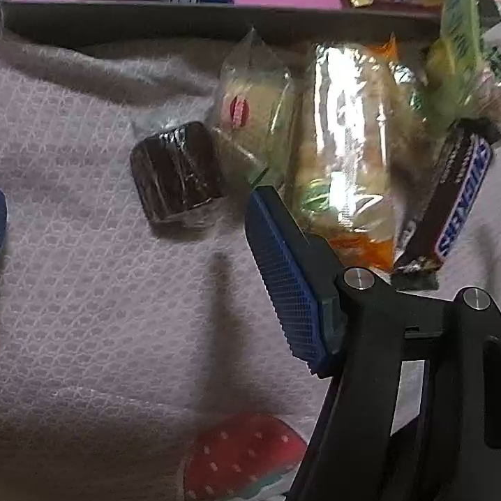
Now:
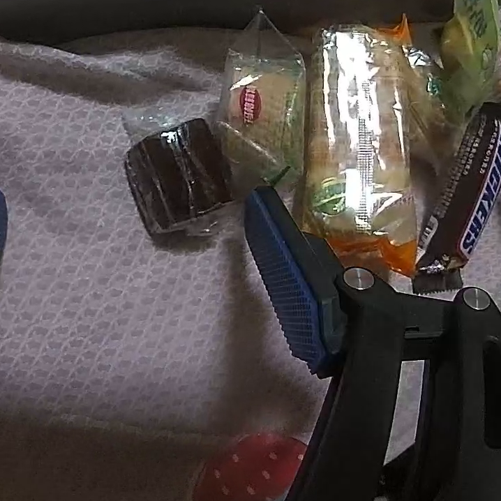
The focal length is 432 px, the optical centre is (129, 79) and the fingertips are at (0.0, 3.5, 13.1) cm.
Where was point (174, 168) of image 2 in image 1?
[170, 166]
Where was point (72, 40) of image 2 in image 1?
[91, 45]
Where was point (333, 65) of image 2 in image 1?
[324, 78]
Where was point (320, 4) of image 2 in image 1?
[316, 21]
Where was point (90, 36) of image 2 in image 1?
[107, 42]
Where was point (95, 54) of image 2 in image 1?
[111, 59]
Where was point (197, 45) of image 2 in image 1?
[202, 55]
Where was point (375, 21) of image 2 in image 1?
[366, 38]
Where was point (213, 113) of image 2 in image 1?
[208, 118]
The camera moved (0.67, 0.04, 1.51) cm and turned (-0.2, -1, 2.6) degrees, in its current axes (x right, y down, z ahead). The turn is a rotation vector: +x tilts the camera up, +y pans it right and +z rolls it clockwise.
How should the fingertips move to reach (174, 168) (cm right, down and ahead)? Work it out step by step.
Same point in image 1: (170, 166)
Lens distortion: small
Without the rotation = (170, 166) rotated by (0.2, 1, -2.6) degrees = (181, 162)
Disparity in x = 181 - 174 = 7 px, too small to triangulate
Depth by eye ≈ 12.0 cm
Right of the camera = (x - centre x) × depth / focal length = (174 - 129) × 12.0 / 432 = 1.2 cm
Down from the camera = (y - centre y) × depth / focal length = (168 - 79) × 12.0 / 432 = 2.5 cm
Offset = (right, down, depth) - fingertips = (1.2, 2.5, 12.0) - (0.0, 3.5, 13.1) = (1.2, -1.0, -1.1) cm
Between the fingers? maybe
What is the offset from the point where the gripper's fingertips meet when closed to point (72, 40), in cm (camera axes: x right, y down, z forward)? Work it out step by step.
Same point in image 1: (91, 45)
Lens distortion: small
Without the rotation = (91, 45) rotated by (0.2, 1, -2.6) degrees = (97, 45)
Disparity in x = 97 - 72 = 25 px
Pixels from centre = 97 - 129 = -32 px
Depth = (focal length × move right - pixels from centre × move ahead) / disparity = (432 × 0.67 - (-32) × 1.51) / 25 = (289.44 - (-48.32)) / 25 = 337.76 / 25 = 13.5 cm
Right of the camera = (x - centre x) × depth / focal length = (72 - 129) × 13.5 / 432 = -1.8 cm
Down from the camera = (y - centre y) × depth / focal length = (40 - 79) × 13.5 / 432 = -1.2 cm
Offset = (right, down, depth) - fingertips = (-1.8, -1.2, 13.5) - (0.0, 3.5, 13.1) = (-1.8, -4.7, 0.4) cm
Between the fingers? no
